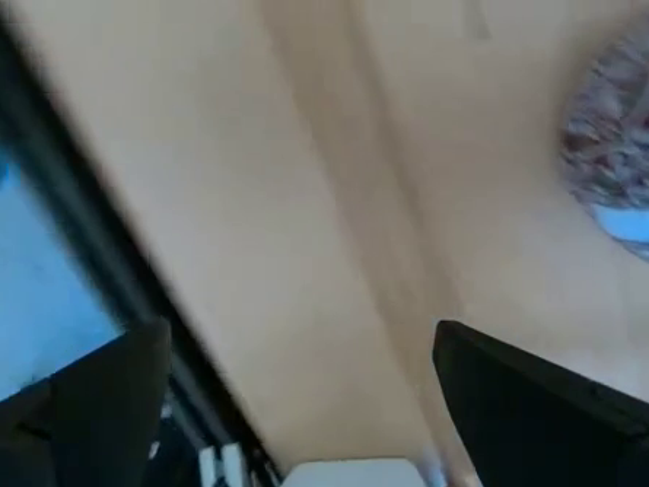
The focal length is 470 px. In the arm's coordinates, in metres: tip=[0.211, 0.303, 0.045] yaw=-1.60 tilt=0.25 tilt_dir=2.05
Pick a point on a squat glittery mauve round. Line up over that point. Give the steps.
Squat glittery mauve round: pixel (646, 139)
Going straight down, the gripper lands at: (330, 243)
Offset right in the image ~ 0.068 m
Offset up in the image ~ 0.044 m
Image right, in the arm's axes = (cos(yaw), sin(yaw)) = (cos(-1.60), sin(-1.60)) = (-0.029, -1.000)
Image up, in the arm's axes = (-sin(yaw), cos(yaw)) = (1.000, -0.029)
Move = offset right * image right + offset up * image up = 0.068 * (-0.029, -1.000) + 0.044 * (1.000, -0.029) = (0.042, -0.069) m
New position = tip + move = (0.211, 0.303) + (0.042, -0.069) = (0.253, 0.234) m
Length of the move = sqrt(0.042**2 + (-0.069)**2) = 0.081 m
Lined up to begin with (within 0.02 m)? 0.081 >= 0.02, so no
